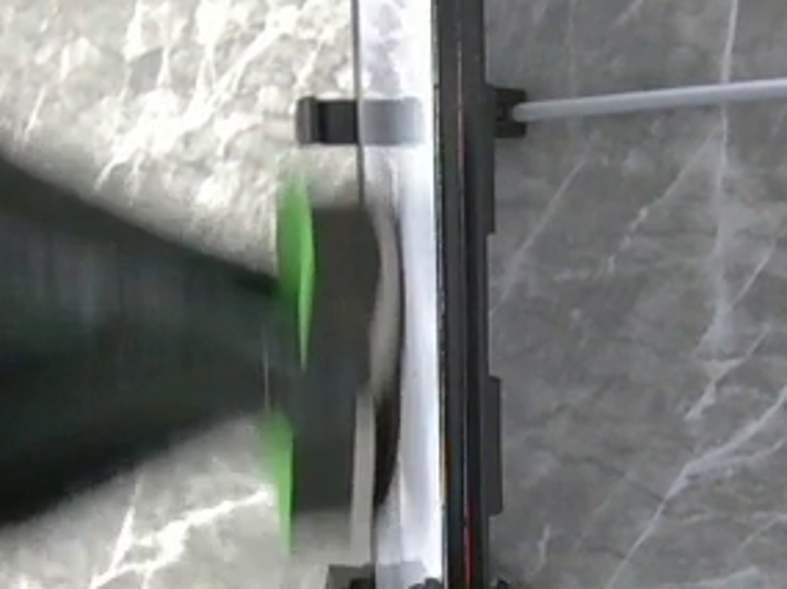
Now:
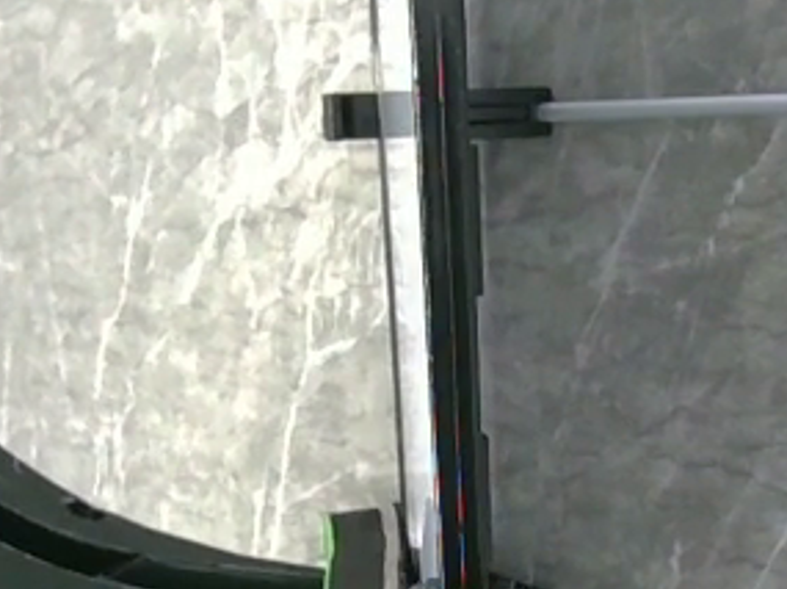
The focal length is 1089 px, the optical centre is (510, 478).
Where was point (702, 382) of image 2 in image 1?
[588, 386]
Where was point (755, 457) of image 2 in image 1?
[628, 459]
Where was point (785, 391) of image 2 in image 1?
[662, 403]
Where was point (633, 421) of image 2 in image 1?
[519, 413]
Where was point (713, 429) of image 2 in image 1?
[593, 429]
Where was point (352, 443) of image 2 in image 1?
hidden
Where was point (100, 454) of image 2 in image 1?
out of view
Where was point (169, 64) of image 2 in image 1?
out of view
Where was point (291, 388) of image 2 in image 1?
hidden
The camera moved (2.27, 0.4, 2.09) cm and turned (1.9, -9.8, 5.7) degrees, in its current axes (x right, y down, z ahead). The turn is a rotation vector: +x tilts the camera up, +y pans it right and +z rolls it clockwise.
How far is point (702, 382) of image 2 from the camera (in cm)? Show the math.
Match in image 1: (588, 386)
Lens distortion: small
With the camera's turn undone = (588, 386) rotated by (-1.9, 9.8, -5.7) degrees = (771, 403)
Shift in x = 771 − 702 = 69 px
Pixels from centre = 771 − 510 = 261 px
Depth = (focal length × move right − pixels from centre × move ahead) ÷ shift = (1089 × 2.27 − 261 × 2.09) ÷ 69 = (2472.03 − 545.49) ÷ 69 = 1926.54 ÷ 69 = 27.9 cm
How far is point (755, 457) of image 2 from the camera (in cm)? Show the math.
Match in image 1: (628, 459)
Lens distortion: small
With the camera's turn undone = (628, 459) rotated by (-1.9, 9.8, -5.7) degrees = (821, 474)
Shift in x = 821 − 755 = 66 px
Pixels from centre = 821 − 510 = 311 px
Depth = (focal length × move right − pixels from centre × move ahead) ÷ shift = (1089 × 2.27 − 311 × 2.09) ÷ 66 = (2472.03 − 649.99) ÷ 66 = 1822.04 ÷ 66 = 27.6 cm
